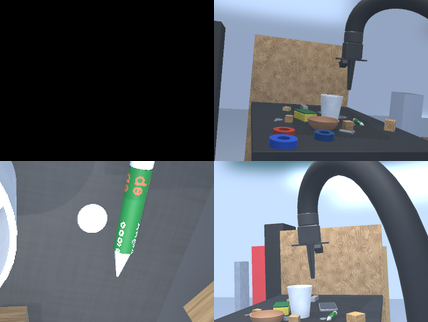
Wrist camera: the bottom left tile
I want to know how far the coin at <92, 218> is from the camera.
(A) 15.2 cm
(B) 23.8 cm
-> (B) 23.8 cm
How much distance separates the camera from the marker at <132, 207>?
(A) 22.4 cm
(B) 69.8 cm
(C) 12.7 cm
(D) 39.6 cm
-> (A) 22.4 cm
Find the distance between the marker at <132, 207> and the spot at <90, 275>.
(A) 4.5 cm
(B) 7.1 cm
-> (B) 7.1 cm
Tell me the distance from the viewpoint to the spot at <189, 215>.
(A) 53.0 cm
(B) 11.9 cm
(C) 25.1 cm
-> (C) 25.1 cm
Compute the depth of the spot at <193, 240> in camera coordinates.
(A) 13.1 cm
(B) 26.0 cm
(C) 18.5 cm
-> (B) 26.0 cm
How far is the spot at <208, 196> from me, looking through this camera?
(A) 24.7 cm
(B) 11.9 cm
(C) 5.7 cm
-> (A) 24.7 cm
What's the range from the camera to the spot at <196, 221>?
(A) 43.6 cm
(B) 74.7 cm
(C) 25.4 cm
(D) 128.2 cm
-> (C) 25.4 cm
